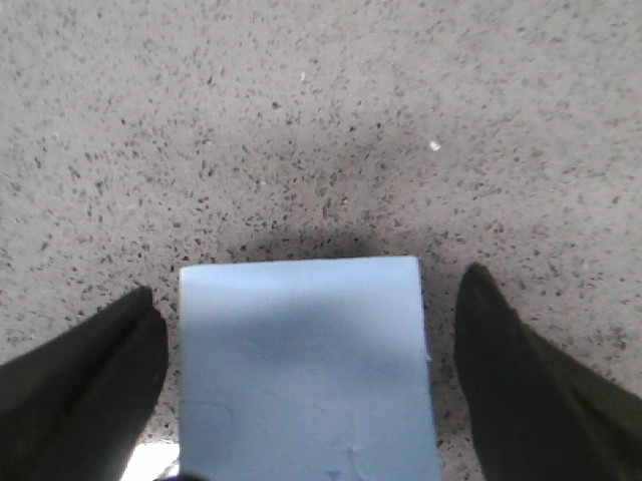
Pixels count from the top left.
Q: Need the farther of point (408,197) and point (87,362) from the camera.
A: Point (408,197).
Q: Which is nearer to the camera, would you say: point (191,320) or point (331,238)?
A: Point (191,320).
Q: need distance point (191,320) to point (187,16)
Round it. Say it as you would aloud.
A: Fourteen centimetres.
Q: What's the z-distance of point (187,16) from the camera? Round it. Say it as you would aloud.
A: Twenty centimetres.
Q: For the log: distance between point (87,362) and point (408,197)? Round it. Say it as you would aloud.
A: Thirteen centimetres.
Q: Report the depth value at point (23,252). Round it. Say it as you would aloud.
A: Eighteen centimetres.
Q: Depth estimate for point (409,195), please. Round it. Say it as you would aloud.
A: Nineteen centimetres.
